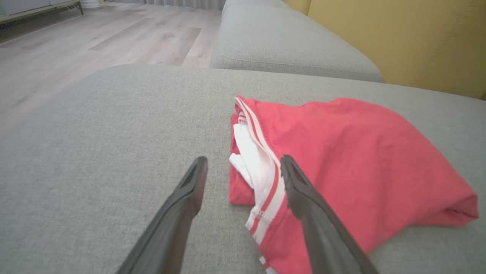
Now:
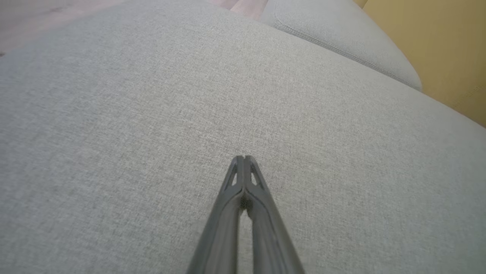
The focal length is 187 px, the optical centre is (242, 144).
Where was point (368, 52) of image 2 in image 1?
[317, 58]
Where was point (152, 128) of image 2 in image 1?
[77, 237]
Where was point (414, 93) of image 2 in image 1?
[364, 89]
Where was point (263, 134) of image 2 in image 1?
hidden
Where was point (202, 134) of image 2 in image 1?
[129, 226]
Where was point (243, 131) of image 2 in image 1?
hidden
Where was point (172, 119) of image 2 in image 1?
[97, 220]
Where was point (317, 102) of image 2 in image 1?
hidden
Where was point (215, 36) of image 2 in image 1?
[146, 104]
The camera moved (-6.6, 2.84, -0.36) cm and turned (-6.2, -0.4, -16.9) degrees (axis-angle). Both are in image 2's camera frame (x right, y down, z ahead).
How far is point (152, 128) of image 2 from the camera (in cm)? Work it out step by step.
In image 1: (77, 237)
Lens distortion: too large to triangulate
Depth by eye ≈ 14.1 cm
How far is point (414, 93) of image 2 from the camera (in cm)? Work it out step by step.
In image 1: (364, 89)
Lens distortion: too large to triangulate
Depth by eye ≈ 33.3 cm
